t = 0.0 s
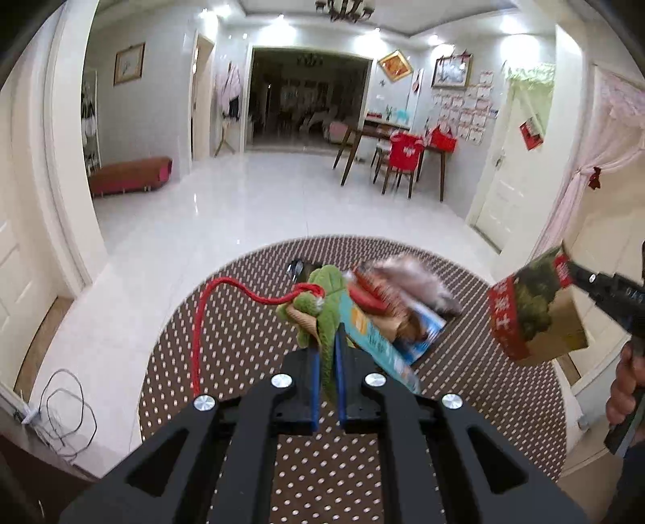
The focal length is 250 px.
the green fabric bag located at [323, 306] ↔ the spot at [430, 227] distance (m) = 2.66
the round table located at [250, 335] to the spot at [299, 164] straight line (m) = 3.88
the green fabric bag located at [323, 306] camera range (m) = 0.12
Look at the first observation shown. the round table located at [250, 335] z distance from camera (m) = 0.29
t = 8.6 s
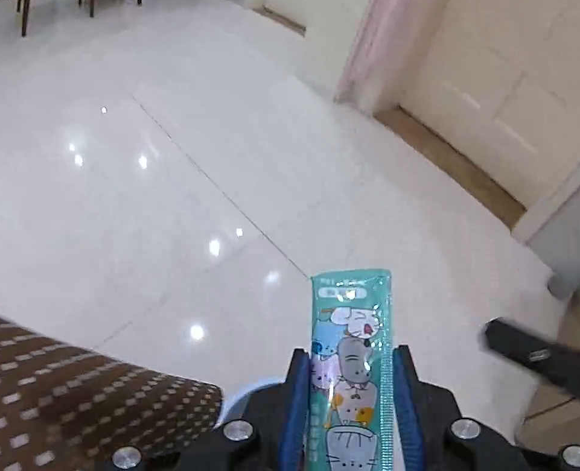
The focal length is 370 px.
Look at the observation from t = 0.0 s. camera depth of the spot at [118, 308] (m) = 1.10
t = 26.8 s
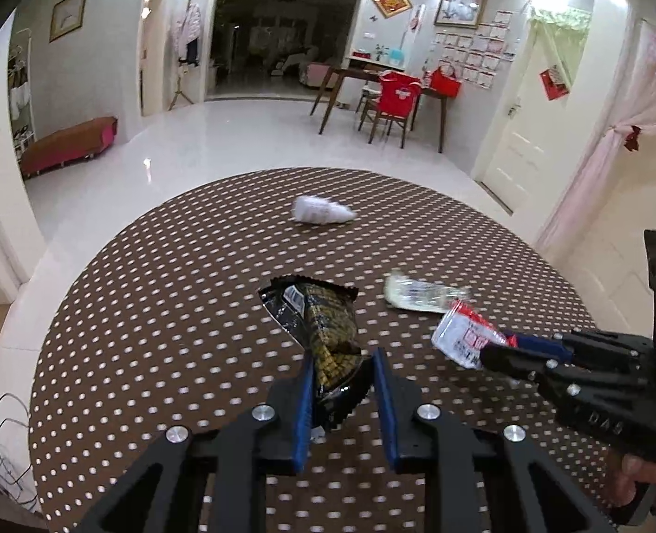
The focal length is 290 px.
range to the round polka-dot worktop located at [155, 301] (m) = 0.20
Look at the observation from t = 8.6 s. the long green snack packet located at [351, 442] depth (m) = 0.10
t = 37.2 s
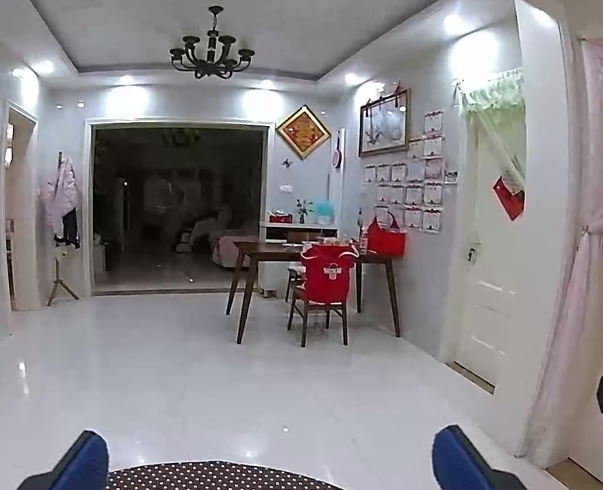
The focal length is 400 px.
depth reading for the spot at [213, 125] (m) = 4.97
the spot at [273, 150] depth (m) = 5.18
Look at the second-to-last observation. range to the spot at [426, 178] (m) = 2.45
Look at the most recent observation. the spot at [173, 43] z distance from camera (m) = 3.68
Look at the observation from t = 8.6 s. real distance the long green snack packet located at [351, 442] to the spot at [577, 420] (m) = 0.89
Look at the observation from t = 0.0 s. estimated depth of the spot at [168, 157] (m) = 2.60
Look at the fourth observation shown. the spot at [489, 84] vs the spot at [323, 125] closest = spot at [489, 84]
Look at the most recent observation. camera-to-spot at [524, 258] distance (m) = 1.81
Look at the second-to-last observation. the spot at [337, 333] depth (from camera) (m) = 0.13
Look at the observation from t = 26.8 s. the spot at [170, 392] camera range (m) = 0.15
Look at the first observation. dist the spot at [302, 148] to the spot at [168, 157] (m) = 2.67
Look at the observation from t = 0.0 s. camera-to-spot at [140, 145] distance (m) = 2.38
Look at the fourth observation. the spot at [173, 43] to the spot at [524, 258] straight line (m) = 3.71
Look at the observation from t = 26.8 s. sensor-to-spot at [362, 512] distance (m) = 0.12
